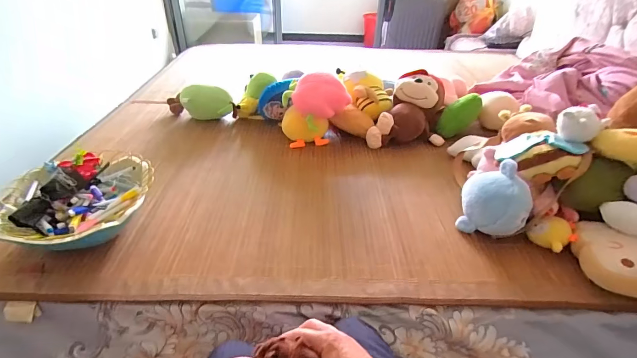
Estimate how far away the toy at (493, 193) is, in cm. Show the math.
Edge pixels: (504, 159), (503, 237)
Physical span ≈ 17.0 cm
Apparent span = √((504 − 503)² + (237 − 159)²) = 78 px
Focal length ≈ 350 px
Depth = focal length × physical span / apparent span = 350 × 17.0 / 78 = 76.3 cm
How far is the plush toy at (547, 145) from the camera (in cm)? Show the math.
Edge pixels: (493, 153), (593, 153)
Physical span ≈ 23.5 cm
Apparent span = 593 − 493 = 100 px
Depth = focal length × physical span / apparent span = 350 × 23.5 / 100 = 82.2 cm
